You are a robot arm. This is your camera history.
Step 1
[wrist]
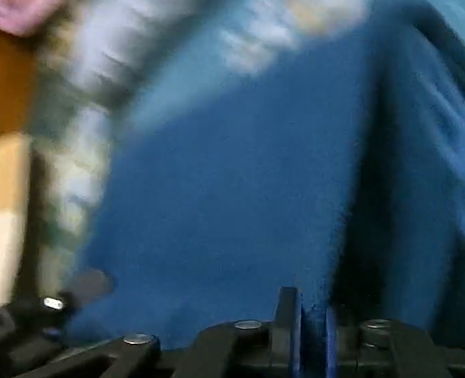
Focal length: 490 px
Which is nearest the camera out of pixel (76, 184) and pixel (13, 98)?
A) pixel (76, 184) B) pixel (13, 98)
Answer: A) pixel (76, 184)
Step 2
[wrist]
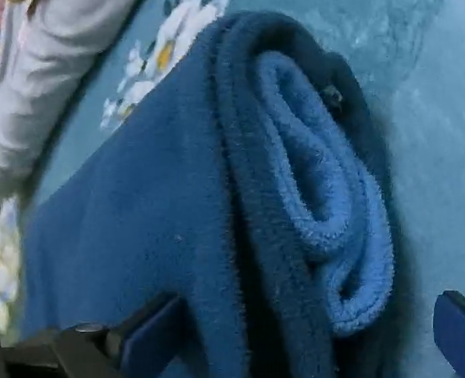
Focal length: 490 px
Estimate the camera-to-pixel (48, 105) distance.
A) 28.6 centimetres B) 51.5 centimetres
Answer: B) 51.5 centimetres
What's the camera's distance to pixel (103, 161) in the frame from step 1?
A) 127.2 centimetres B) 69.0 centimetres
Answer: B) 69.0 centimetres
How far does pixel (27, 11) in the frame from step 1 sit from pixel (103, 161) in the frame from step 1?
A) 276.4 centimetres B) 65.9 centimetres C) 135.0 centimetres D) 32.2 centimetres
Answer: B) 65.9 centimetres
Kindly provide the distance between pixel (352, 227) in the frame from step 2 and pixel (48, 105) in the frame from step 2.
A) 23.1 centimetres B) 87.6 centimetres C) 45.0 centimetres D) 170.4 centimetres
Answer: C) 45.0 centimetres
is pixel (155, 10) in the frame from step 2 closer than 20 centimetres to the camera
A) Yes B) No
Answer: B) No
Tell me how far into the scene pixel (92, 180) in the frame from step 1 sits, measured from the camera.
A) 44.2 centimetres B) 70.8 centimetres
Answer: B) 70.8 centimetres
